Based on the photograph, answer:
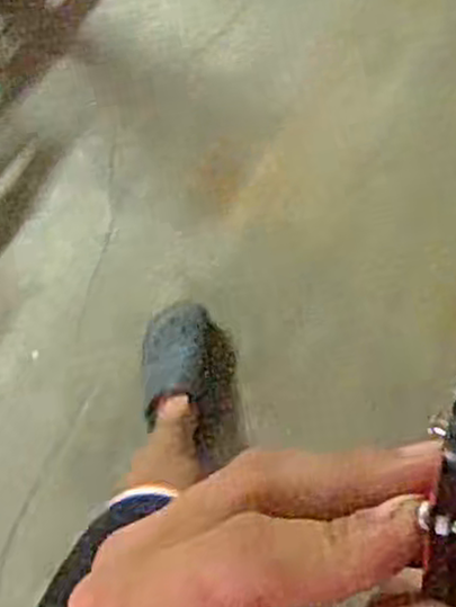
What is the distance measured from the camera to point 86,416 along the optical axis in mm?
1430

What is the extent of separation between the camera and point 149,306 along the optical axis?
143.6cm

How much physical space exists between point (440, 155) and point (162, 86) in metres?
0.54

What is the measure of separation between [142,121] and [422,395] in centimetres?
69.7

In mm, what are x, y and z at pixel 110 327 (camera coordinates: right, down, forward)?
(-209, 37, 1438)

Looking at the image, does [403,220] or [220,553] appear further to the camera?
[403,220]

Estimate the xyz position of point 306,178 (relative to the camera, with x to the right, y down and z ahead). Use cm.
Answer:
(15.0, -23.9, 150.4)

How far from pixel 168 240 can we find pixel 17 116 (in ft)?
1.19

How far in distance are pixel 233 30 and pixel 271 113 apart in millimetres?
190

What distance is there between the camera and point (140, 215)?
145.0 cm

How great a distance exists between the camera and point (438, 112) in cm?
149.0

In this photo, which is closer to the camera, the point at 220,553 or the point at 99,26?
the point at 220,553

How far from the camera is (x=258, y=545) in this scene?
203 mm

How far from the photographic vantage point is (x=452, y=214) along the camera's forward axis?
4.911 feet

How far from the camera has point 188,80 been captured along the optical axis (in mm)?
1504

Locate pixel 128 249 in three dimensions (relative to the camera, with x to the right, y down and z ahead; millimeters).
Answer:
(-180, -100, 1437)

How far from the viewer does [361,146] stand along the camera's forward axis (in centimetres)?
150.0

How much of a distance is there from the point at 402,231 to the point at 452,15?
44.9cm

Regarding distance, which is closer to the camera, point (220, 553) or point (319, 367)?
point (220, 553)

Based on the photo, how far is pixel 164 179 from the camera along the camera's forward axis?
147.2cm

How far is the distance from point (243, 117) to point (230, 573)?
4.536 feet
